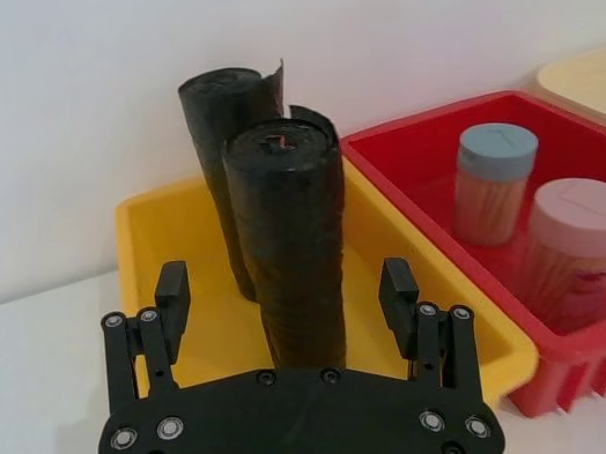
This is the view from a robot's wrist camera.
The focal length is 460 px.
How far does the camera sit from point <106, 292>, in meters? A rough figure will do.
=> 0.38 meters
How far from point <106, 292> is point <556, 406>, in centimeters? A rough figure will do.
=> 33 centimeters
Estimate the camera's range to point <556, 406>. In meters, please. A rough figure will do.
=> 0.25 meters
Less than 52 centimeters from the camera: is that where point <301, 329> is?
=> yes
